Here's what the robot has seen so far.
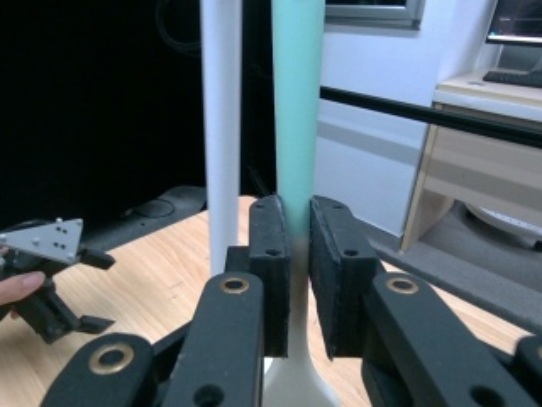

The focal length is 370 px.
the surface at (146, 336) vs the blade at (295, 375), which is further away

surface at (146, 336)

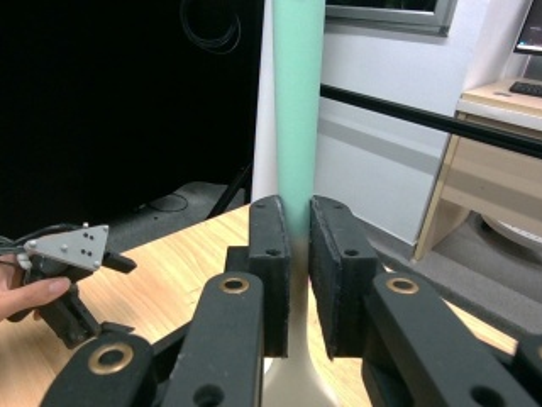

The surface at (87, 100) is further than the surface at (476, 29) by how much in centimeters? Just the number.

19.5

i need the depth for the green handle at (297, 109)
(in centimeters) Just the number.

8.6

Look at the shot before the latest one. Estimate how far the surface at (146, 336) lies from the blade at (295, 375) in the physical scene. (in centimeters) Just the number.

38.4

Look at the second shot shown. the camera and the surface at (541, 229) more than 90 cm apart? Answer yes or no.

yes

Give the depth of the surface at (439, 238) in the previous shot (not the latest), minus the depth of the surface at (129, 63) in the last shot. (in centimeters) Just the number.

33.9

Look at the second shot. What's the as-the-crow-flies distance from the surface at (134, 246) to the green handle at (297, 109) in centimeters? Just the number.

169.6

